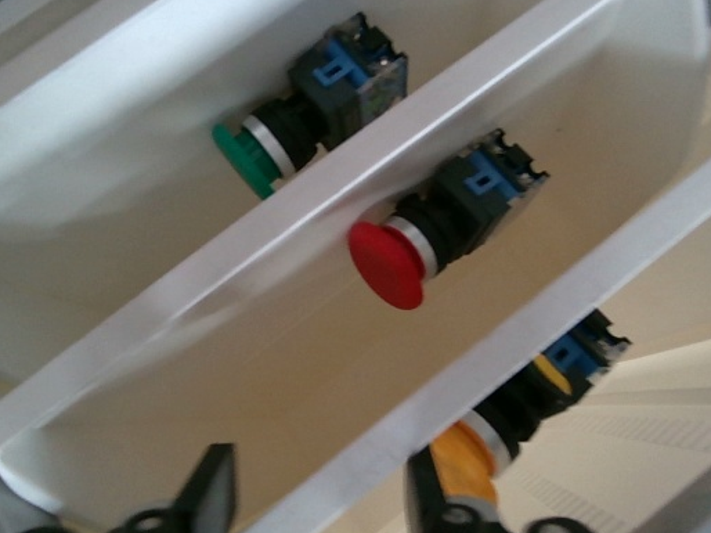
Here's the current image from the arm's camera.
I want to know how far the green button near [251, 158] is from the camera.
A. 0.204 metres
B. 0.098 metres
A

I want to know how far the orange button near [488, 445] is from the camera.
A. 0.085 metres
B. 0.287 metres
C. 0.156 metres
C

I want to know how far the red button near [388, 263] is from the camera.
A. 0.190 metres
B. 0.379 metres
A

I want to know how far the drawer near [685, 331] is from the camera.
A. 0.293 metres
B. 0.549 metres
A

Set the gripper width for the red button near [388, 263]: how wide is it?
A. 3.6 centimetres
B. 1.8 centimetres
A

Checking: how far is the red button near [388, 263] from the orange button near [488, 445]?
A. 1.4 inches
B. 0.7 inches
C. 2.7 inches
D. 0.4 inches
C

